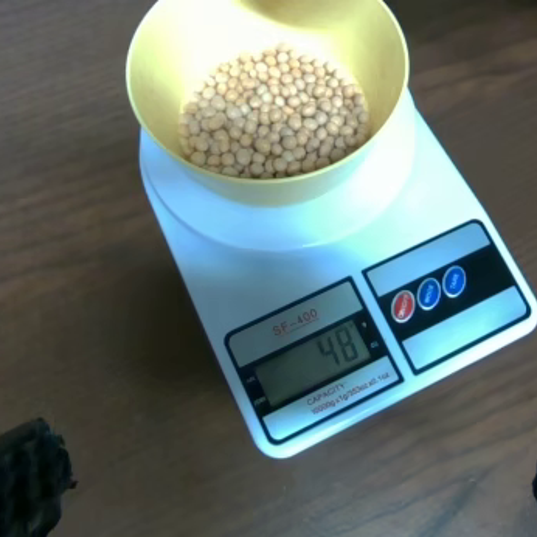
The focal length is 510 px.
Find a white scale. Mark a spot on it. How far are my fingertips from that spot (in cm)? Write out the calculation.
Where the fingertips would meet: at (301, 458), depth ~ 9.5 cm
White scale: at (196, 264), depth ~ 24.3 cm
Forward = object depth - fingertip depth = 24.3 - 9.5 = 14.8 cm
Right of the fingertips ~ -5.2 cm
Down from the fingertips ~ -4.1 cm
Straight-line distance = sqrt(forward**2 + right**2 + down**2) = sqrt(14.8**2 + (-5.2)**2 + (-4.1)**2) = 16.2 cm
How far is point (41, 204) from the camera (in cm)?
28.1
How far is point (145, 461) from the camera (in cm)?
23.5
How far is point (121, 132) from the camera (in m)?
0.30
